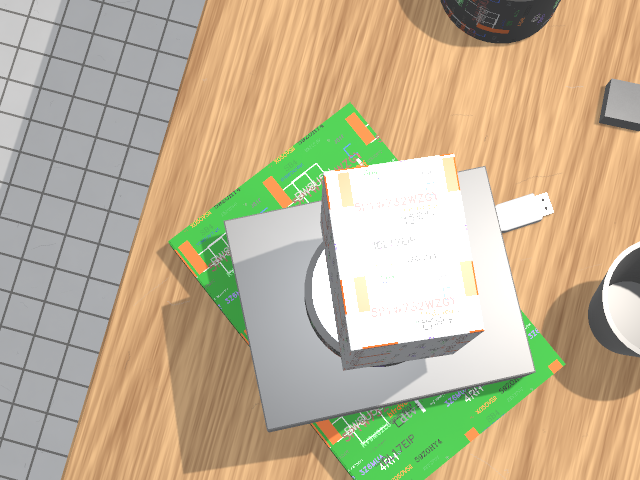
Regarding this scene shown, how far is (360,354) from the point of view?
2.044 feet

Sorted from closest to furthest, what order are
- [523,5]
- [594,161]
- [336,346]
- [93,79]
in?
1. [336,346]
2. [523,5]
3. [594,161]
4. [93,79]

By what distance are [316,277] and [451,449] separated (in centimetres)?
14.8

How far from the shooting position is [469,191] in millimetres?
775

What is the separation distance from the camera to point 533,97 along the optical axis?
852 millimetres

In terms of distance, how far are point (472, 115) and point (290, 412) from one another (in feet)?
0.786

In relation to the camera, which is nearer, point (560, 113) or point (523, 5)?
point (523, 5)

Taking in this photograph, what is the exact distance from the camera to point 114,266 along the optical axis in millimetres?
1627

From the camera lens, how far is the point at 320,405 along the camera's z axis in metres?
0.752

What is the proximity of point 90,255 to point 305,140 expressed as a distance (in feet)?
2.822

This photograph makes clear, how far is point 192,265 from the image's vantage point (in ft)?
2.644

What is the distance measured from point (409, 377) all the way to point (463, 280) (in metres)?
0.169

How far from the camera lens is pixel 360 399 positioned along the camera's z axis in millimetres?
753

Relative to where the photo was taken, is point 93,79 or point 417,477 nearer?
point 417,477

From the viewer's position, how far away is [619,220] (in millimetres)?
839

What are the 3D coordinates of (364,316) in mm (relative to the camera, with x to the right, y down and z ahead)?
(21, 35, 595)

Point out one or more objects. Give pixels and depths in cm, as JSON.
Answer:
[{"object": "box", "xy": [399, 261], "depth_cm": 59.9}]

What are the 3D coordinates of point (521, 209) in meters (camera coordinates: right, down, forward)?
(0.130, -0.020, 0.829)
